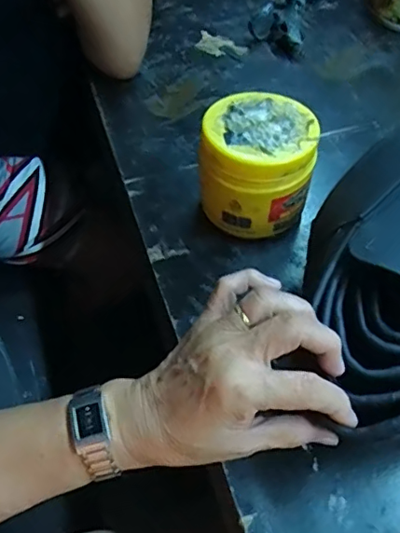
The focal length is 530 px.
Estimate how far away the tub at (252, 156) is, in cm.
45.0
